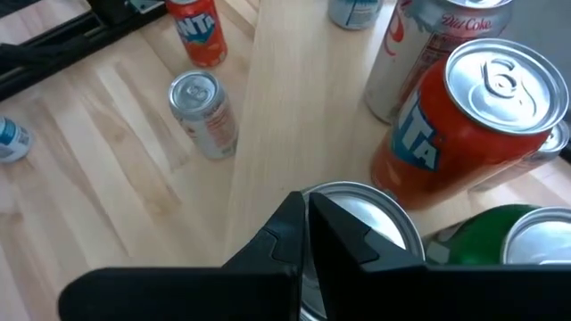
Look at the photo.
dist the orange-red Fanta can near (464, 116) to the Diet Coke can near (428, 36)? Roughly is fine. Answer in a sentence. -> My estimate is 3 inches.
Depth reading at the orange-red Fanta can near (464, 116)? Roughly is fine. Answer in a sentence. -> The camera is 5 inches from the orange-red Fanta can near (464, 116).
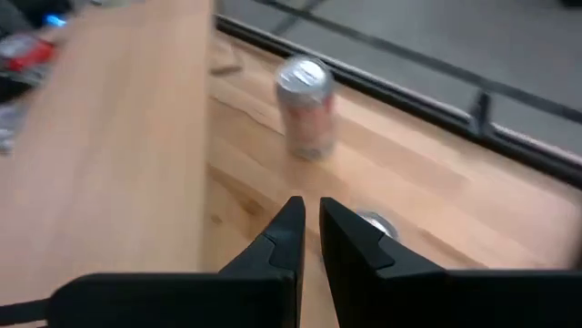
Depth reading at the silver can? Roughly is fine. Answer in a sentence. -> The camera is 12 inches from the silver can.
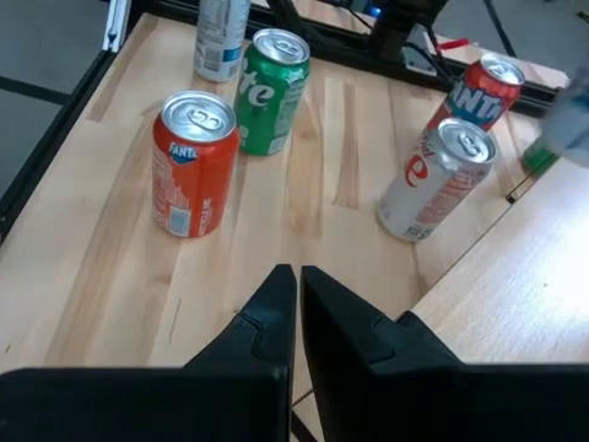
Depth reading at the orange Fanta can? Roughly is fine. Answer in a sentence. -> The camera is 11 inches from the orange Fanta can.
